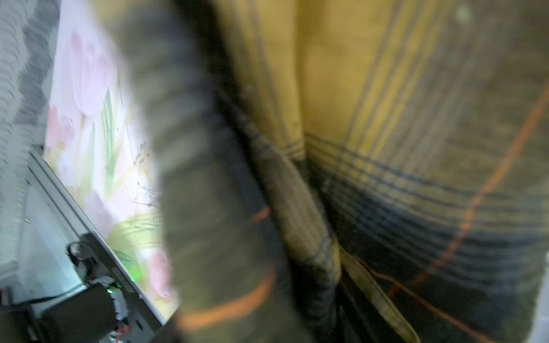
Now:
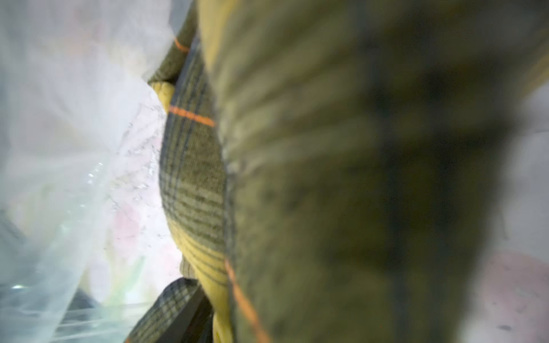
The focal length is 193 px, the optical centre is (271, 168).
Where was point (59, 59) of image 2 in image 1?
out of view
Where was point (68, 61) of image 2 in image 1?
out of view
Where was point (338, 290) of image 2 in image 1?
moved
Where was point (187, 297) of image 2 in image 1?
moved
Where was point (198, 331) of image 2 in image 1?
on the gripper
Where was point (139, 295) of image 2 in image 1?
out of view
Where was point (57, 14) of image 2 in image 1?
out of view
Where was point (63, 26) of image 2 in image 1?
out of view
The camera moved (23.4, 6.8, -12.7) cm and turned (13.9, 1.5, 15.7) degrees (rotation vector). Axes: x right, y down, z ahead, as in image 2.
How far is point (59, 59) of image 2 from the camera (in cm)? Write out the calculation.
In image 1: out of view, so can't triangulate
Depth by eye ≈ 33.9 cm
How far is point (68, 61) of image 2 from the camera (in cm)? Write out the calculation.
In image 1: out of view, so can't triangulate
Depth by eye ≈ 32.9 cm
